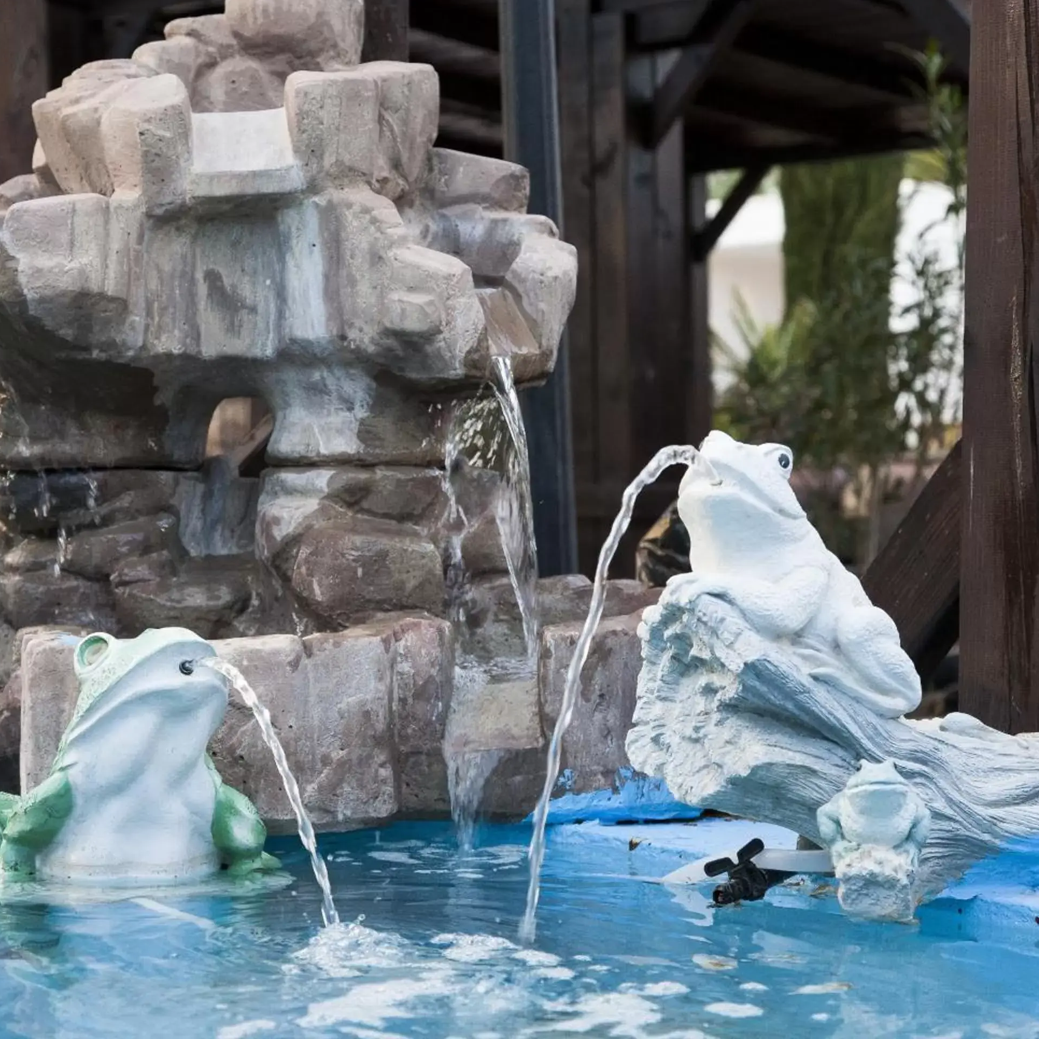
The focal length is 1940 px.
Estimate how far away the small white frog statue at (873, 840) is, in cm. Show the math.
Edge pixels: (873, 762), (873, 919)
True size ~ 25.1 cm
Size in pixels = 919 - 762 = 157 px
Distance from the camera = focal length * true size / size in pixels = 1940 * 25.1 / 157 = 310.2 cm
